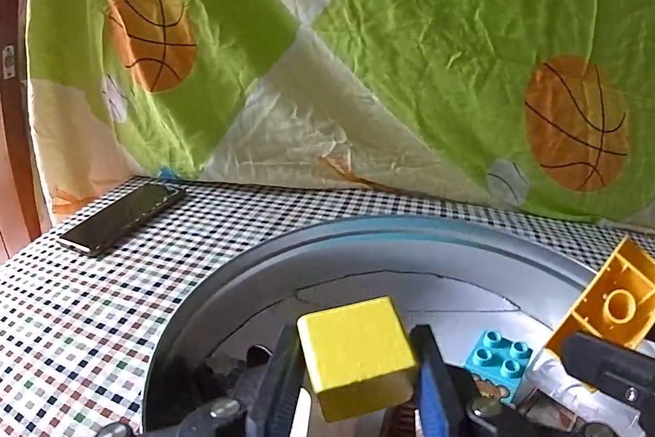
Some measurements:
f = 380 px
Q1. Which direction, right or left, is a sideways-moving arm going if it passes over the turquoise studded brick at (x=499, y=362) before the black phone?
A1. Left

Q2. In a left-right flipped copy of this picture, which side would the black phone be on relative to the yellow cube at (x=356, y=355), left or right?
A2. Right

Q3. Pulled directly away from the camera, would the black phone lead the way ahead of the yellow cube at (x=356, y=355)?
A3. Yes

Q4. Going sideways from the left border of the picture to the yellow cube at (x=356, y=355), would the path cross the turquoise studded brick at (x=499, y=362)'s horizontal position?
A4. No

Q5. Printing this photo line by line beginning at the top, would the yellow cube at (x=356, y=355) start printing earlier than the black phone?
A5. No

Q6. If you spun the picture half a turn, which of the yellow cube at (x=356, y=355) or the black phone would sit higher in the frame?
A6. The yellow cube

